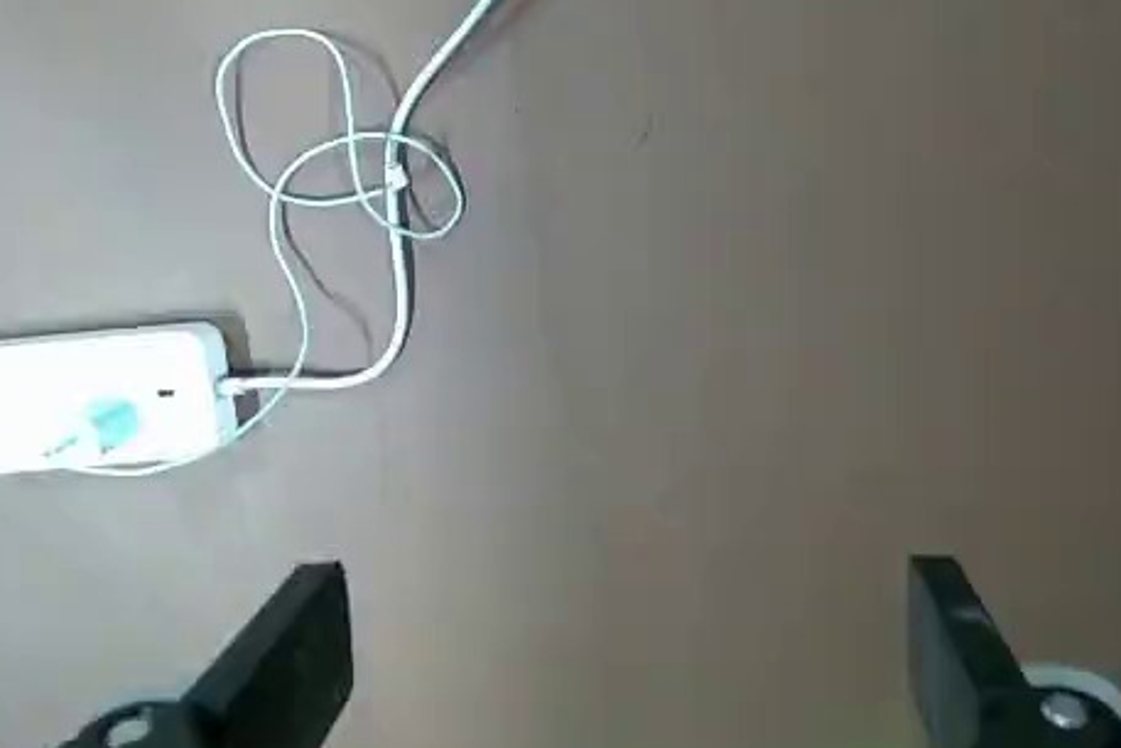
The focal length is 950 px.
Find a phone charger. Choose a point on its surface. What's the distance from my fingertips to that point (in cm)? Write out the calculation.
Where the fingertips would meet: pixel (638, 567), depth ≈ 15.6 cm
Phone charger: pixel (116, 396), depth ≈ 62.9 cm
Forward = object depth - fingertip depth = 62.9 - 15.6 = 47.3 cm
Right of the fingertips ≈ -37.4 cm
Down from the fingertips ≈ 5.3 cm
Straight-line distance = √(forward² + right² + down²) = √(47.3² + (-37.4)² + 5.3²) = 60.5 cm
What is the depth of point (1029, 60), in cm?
61.2
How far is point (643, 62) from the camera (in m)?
0.618
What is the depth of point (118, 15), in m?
0.621
